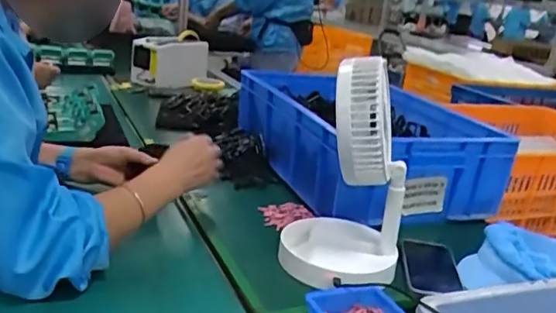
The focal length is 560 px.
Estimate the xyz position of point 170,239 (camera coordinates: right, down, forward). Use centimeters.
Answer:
(-15.3, 11.9, 80.0)

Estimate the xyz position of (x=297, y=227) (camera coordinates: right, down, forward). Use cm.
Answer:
(3.0, 10.6, 84.0)

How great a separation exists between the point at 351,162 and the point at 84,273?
0.344m

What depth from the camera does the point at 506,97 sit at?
7.685ft

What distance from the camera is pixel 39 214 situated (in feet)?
2.033

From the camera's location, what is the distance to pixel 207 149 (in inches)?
33.32

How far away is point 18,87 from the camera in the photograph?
1.838 ft

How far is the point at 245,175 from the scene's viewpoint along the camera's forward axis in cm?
107.1

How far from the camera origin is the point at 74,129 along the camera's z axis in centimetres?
114.7

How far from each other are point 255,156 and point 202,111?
316mm

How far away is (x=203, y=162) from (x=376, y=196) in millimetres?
280

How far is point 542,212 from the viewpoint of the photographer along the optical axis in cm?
139.1

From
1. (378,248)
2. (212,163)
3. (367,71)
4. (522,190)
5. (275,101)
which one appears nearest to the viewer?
(367,71)

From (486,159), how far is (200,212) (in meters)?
0.489

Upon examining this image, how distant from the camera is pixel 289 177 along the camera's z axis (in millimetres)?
1088

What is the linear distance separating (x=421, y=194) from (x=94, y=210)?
0.541m

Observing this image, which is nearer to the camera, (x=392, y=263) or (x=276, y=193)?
(x=392, y=263)

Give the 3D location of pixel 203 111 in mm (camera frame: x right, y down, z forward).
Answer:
(-188, -114, 1410)

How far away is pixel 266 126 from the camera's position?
121.5 cm

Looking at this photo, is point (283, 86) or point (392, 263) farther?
point (283, 86)

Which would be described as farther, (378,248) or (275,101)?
(275,101)

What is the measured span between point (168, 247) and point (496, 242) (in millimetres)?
472

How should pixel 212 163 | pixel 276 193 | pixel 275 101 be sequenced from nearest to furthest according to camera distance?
pixel 212 163 → pixel 276 193 → pixel 275 101
